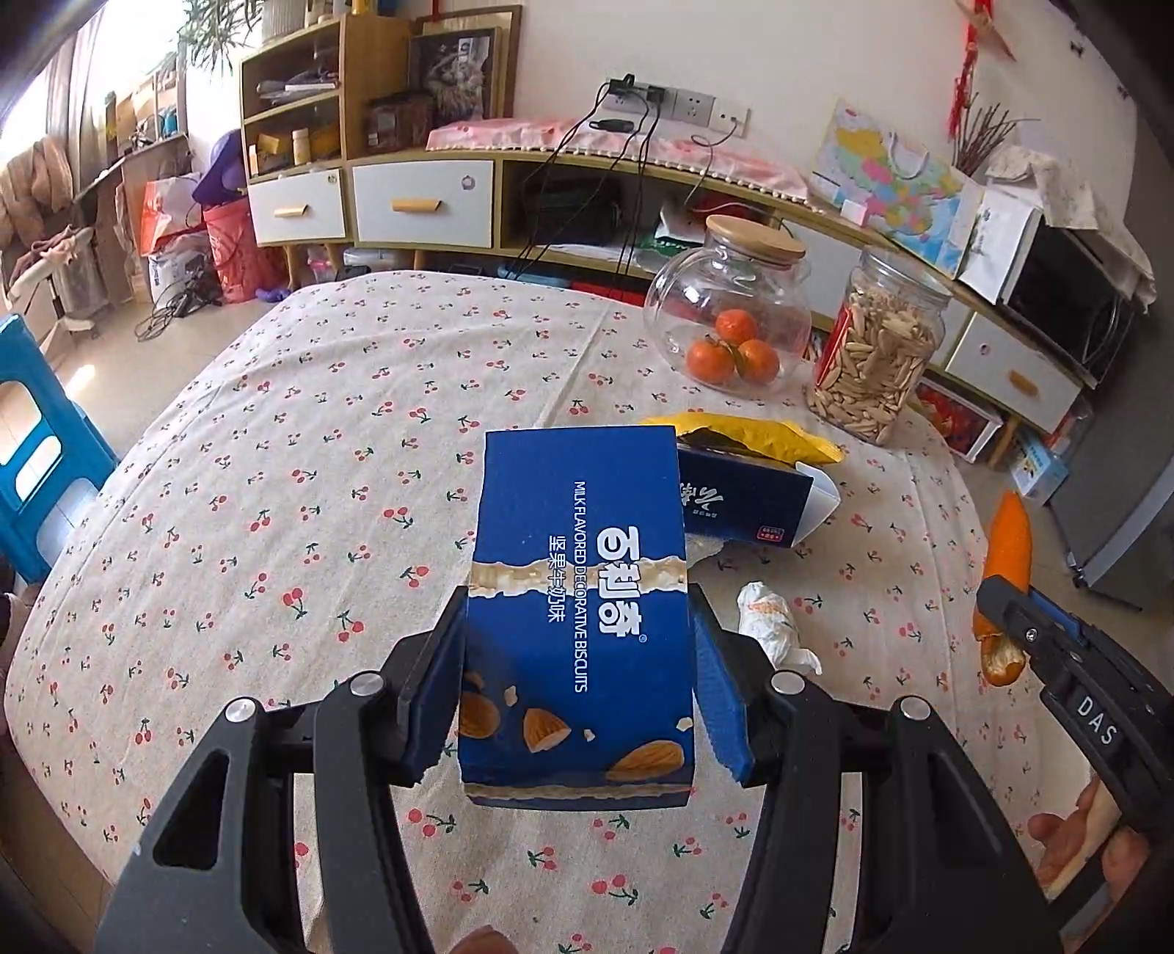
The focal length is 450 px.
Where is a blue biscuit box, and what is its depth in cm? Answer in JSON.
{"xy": [577, 693], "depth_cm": 9.0}
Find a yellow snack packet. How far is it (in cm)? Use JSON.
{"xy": [784, 442], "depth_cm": 26.4}
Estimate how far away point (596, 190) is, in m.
0.785
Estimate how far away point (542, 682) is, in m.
0.091
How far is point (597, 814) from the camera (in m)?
0.151
